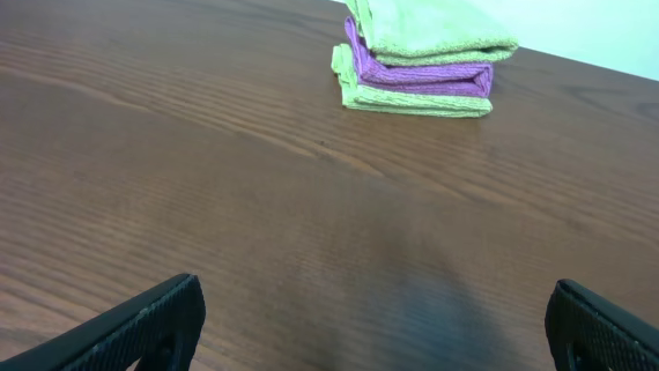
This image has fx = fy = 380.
Does the green cloth at pixel (422, 28) appear on the left or right relative to the tool tip?
(1) right
(2) left
1

tell me up or down in the wrist image to point at the green cloth at pixel (422, 28)
(1) up
(2) down
1

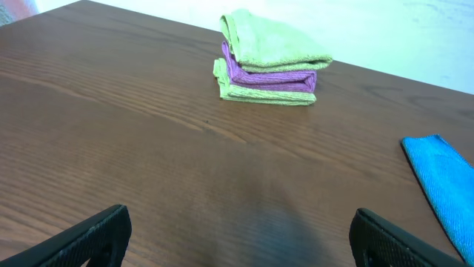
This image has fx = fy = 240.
Does the purple cloth at pixel (297, 81) appear on the left or right relative to the tool tip?
(1) right
(2) left
1

tell me up or down in the wrist image to point at the green cloth at pixel (272, 48)
(1) up
(2) down
1

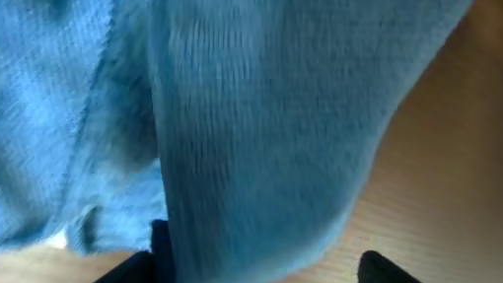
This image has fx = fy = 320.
Does the cloth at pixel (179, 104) appear on the left or right relative to the tool tip?
(1) right
(2) left
2

tell me up or down in the wrist image to point at the cloth
(1) down
(2) up
2

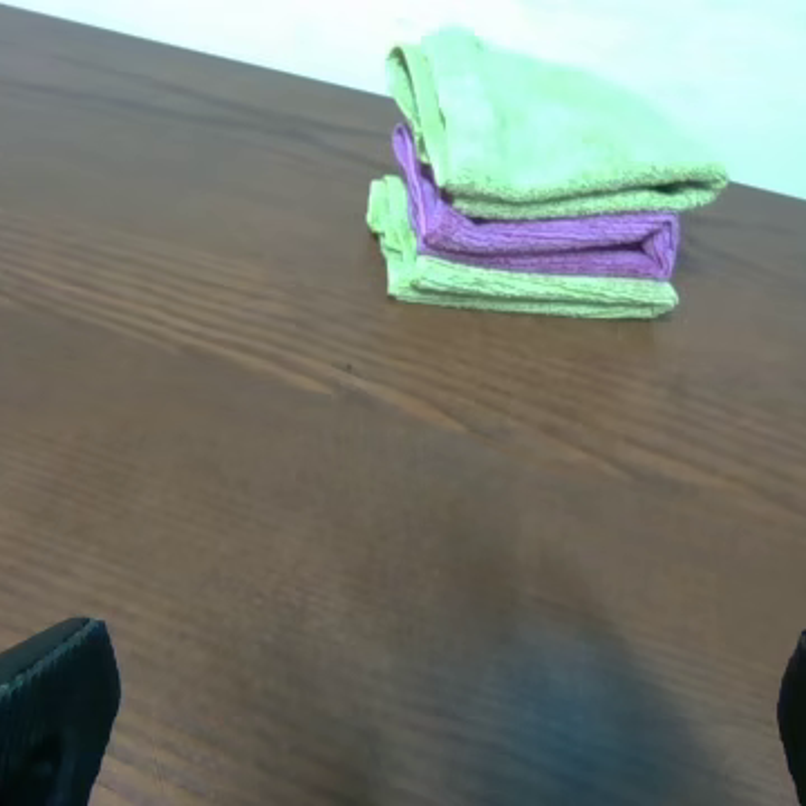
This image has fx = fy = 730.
Does the green cloth at pixel (545, 146) appear on the left or right relative to the tool tip?
(1) left
(2) right
2

tell me up or down in the wrist image to point at the green cloth at pixel (545, 146)
(1) up
(2) down
1

